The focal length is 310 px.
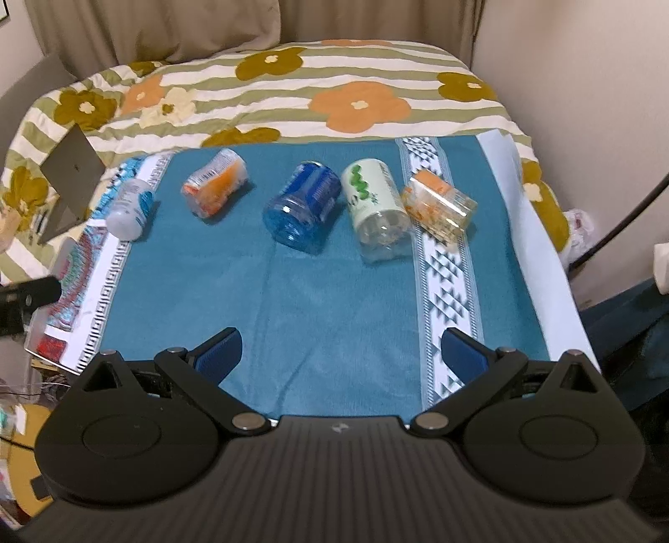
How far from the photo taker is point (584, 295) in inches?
27.45

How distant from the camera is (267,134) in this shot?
791mm

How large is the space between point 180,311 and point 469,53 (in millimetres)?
1561

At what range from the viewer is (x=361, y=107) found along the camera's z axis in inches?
32.87

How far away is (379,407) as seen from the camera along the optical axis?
0.898ft

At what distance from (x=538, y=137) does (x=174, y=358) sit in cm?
115.9

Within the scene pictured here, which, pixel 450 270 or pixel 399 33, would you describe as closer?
pixel 450 270

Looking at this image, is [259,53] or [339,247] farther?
[259,53]

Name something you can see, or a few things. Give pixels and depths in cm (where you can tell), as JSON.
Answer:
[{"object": "flowered striped quilt", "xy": [292, 91], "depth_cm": 89.6}, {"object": "teal cloth", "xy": [334, 292], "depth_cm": 34.1}, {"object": "dark folded stand", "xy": [70, 183]}]

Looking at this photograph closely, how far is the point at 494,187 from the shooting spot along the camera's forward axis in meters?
0.416

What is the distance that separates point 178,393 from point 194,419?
19 millimetres

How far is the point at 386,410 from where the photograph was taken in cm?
27.1

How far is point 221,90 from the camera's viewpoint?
3.116ft

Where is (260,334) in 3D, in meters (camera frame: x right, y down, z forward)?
(-0.083, 0.082, 0.316)

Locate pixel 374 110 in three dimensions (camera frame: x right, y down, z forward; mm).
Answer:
(103, -420, 824)

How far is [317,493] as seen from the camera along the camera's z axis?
0.125ft

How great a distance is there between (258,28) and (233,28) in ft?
0.404

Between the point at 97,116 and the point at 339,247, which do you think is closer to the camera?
the point at 339,247
